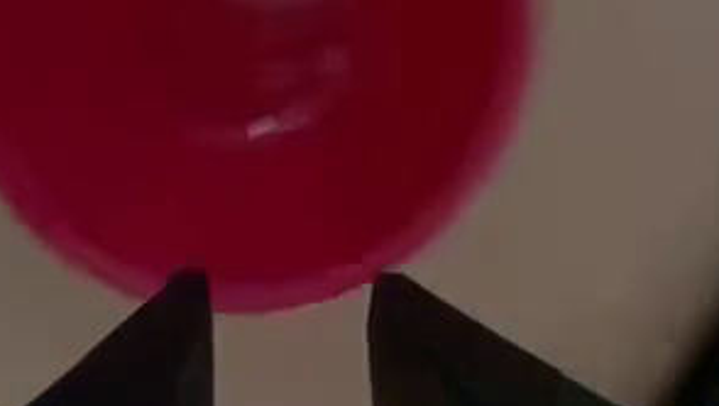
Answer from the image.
Guess how far the magenta-red bowl near (238, 47) is from the lens. Roughly is fine. Don't use digits. Eighteen centimetres
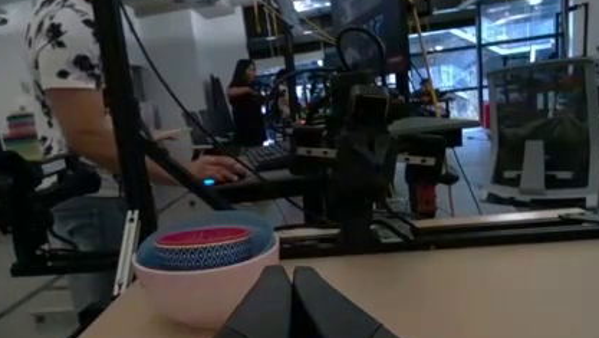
Guess how far the spot at pixel (240, 258) is from the lens. Roughly is fine. Don't use digits. Fifty-three centimetres
